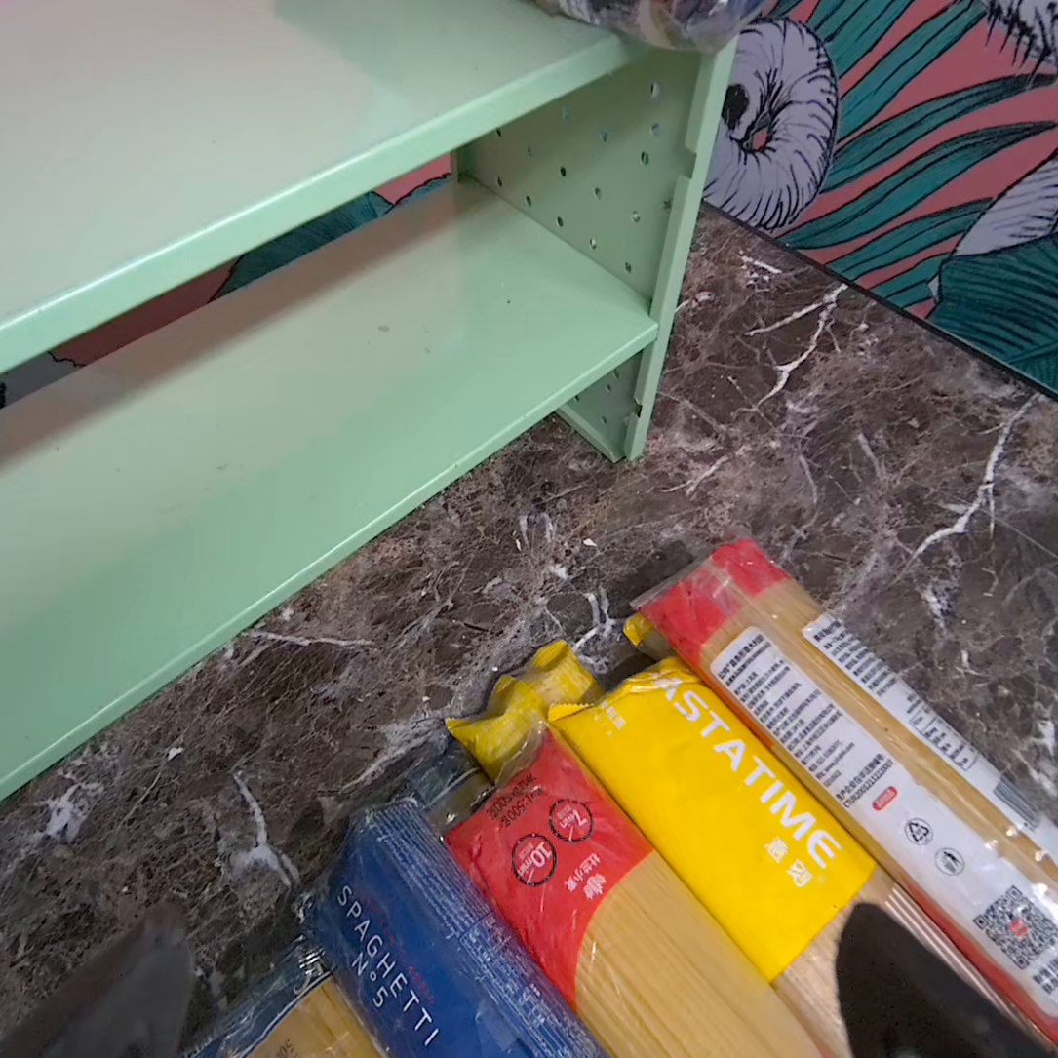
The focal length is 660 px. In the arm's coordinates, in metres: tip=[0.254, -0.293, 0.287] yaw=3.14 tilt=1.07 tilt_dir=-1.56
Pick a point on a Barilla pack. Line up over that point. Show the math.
Barilla pack: at (452, 973)
Going straight down, the gripper lands at: (518, 1012)
Error right in the image ~ -0.026 m
Error up in the image ~ 0.012 m
Image right, in the arm's axes = (cos(yaw), sin(yaw)) = (cos(3.14), sin(3.14)) = (-1.000, 0.002)
Image up, in the arm's axes = (-sin(yaw), cos(yaw)) = (-0.002, -1.000)
Move = error right * image right + error up * image up = -0.026 * (-1.000, 0.002) + 0.012 * (-0.002, -1.000) = (0.026, -0.012) m
Goal = tip + move = (0.254, -0.293) + (0.026, -0.012) = (0.280, -0.305) m
Length of the move = sqrt(0.026**2 + (-0.012)**2) = 0.029 m
Already lined up (within 0.02 m)? 0.029 >= 0.02, so no
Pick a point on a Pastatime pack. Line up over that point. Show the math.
Pastatime pack: at (716, 801)
Going straight down, the gripper lands at: (518, 1012)
Error right in the image ~ 0.100 m
Error up in the image ~ 0.082 m
Image right, in the arm's axes = (cos(yaw), sin(yaw)) = (cos(3.14), sin(3.14)) = (-1.000, 0.002)
Image up, in the arm's axes = (-sin(yaw), cos(yaw)) = (-0.002, -1.000)
Move = error right * image right + error up * image up = 0.100 * (-1.000, 0.002) + 0.082 * (-0.002, -1.000) = (-0.100, -0.082) m
Goal = tip + move = (0.254, -0.293) + (-0.100, -0.082) = (0.154, -0.375) m
Length of the move = sqrt((-0.100)**2 + (-0.082)**2) = 0.129 m
Already lined up (within 0.02 m)? 0.129 >= 0.02, so no
